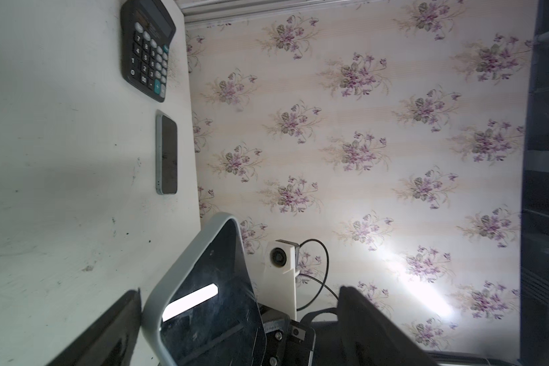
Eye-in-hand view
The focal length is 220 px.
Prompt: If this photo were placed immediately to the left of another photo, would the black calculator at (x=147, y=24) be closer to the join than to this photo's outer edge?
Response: no

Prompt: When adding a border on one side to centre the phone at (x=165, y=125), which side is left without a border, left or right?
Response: right

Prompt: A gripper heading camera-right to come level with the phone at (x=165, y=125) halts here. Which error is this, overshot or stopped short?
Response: overshot

